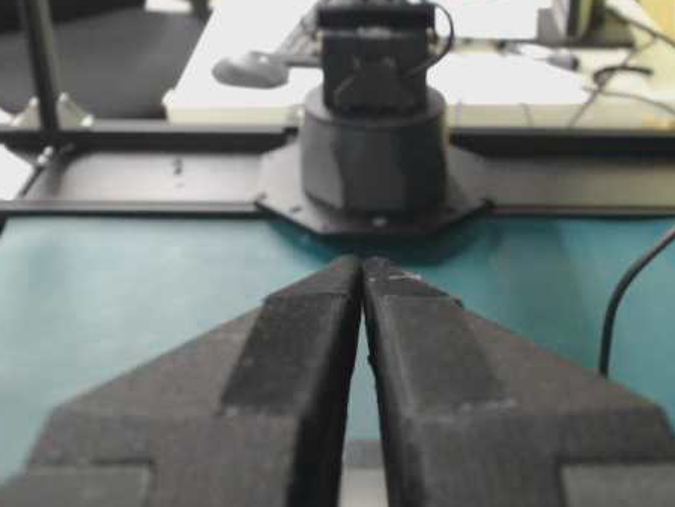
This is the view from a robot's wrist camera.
The actual distance between the spot at pixel [124, 75] and the spot at pixel [226, 107] is close to 686 mm.
The scene depth at the spot at pixel [160, 226] is 729 mm.
The spot at pixel [556, 104] has a depth from the camera of 1020 mm.
Along the camera's viewing axis, the spot at pixel [121, 65] is 1691 mm out.
